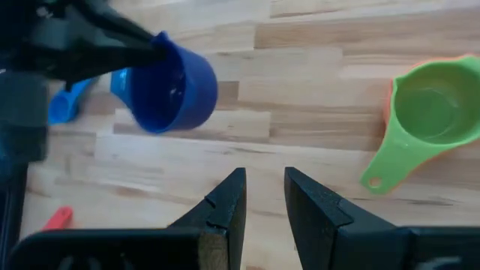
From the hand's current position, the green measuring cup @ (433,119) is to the right.
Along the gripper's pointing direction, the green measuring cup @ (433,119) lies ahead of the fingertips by 15 cm.
